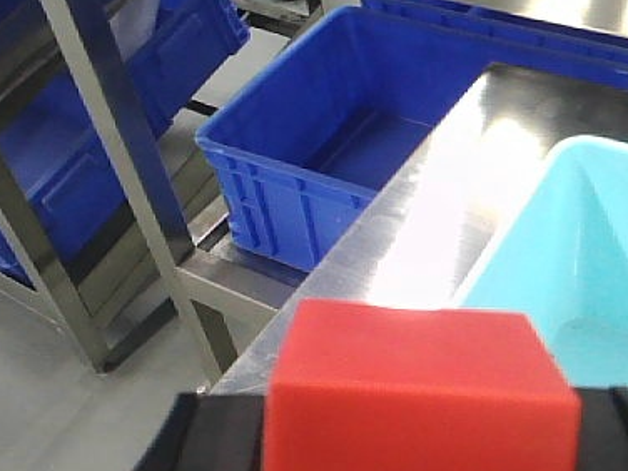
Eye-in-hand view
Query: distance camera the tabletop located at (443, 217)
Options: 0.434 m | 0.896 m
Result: 0.434 m
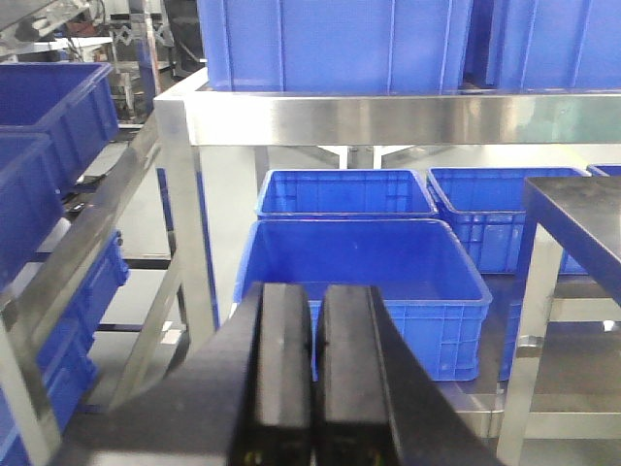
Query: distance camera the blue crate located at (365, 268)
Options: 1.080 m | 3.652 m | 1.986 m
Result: 1.080 m
